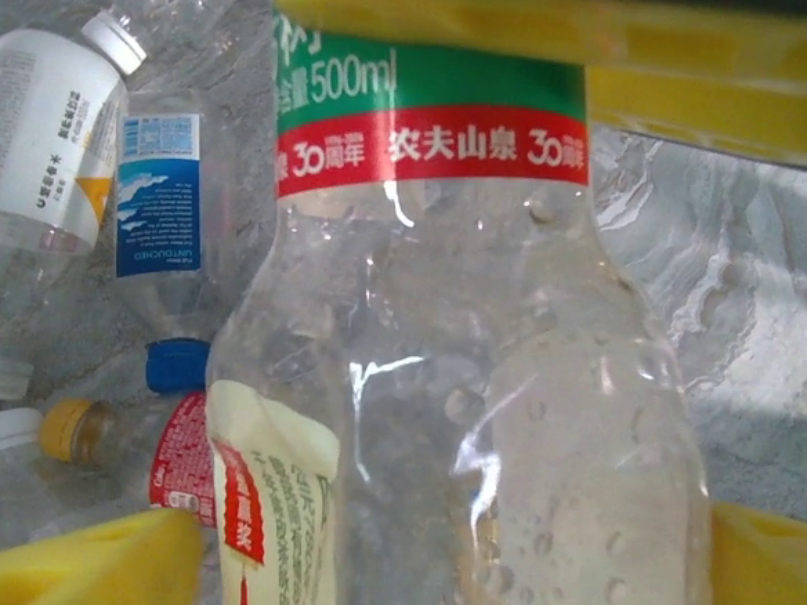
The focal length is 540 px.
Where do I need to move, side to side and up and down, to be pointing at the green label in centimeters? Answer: 1.2 to the left, 7.2 up
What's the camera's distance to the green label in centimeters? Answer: 5.7
